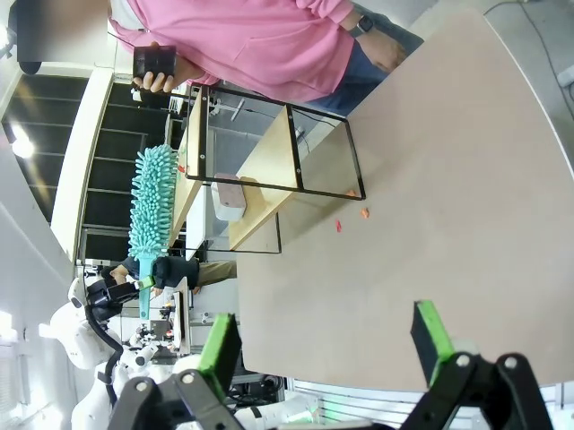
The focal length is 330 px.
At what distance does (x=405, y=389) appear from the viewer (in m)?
0.491

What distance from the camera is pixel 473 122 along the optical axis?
415mm

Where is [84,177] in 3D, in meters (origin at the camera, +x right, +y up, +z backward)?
(-2.701, 0.646, -3.923)

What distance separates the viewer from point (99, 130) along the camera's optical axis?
13.653ft

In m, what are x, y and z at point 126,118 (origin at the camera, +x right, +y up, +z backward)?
(-2.314, 1.593, -4.372)

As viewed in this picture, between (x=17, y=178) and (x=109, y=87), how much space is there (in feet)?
8.471

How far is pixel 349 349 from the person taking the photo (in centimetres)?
64.9

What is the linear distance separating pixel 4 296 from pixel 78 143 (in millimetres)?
2566

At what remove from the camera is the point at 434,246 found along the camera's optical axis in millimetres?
478

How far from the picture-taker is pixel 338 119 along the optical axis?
2.400 ft

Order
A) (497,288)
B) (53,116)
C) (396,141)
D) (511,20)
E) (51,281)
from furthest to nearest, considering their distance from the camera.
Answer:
(53,116), (51,281), (511,20), (396,141), (497,288)

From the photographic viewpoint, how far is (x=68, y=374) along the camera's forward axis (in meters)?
3.277

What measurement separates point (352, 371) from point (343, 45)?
70.9 cm

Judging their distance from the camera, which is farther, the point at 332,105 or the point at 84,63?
the point at 84,63

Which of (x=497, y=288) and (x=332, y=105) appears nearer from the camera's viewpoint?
(x=497, y=288)

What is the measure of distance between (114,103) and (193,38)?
4626mm

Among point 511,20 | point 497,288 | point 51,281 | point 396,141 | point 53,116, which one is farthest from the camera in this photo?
point 53,116

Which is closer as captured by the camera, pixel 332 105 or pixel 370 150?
pixel 370 150

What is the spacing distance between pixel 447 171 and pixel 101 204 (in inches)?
177.18

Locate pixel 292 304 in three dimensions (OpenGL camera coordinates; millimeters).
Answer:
(33, -224, -903)

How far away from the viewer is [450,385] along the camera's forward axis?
0.245 ft

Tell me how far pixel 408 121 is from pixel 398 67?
12.6 cm

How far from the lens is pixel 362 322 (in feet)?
2.044
